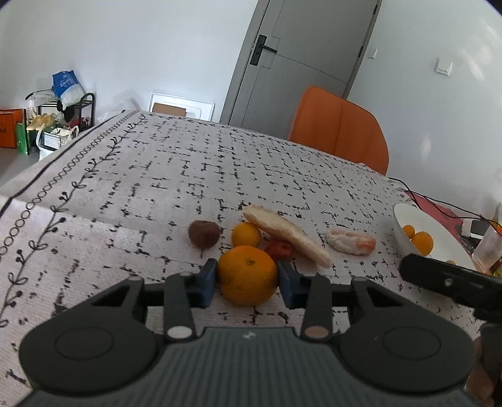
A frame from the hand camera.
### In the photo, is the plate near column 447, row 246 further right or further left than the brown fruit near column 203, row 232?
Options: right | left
right

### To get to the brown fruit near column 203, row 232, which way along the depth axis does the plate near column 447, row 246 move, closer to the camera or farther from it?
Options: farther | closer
closer

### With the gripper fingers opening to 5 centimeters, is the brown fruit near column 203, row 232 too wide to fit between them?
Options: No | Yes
No

